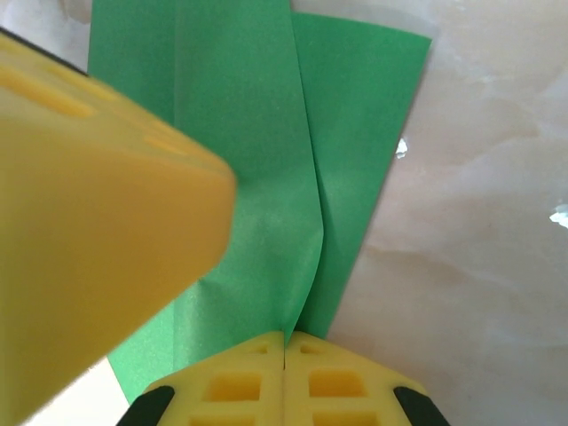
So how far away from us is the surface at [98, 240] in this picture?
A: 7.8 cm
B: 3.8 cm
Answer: B
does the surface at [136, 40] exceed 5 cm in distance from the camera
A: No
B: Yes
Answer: B
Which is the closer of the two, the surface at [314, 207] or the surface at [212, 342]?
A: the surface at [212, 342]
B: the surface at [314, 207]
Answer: B
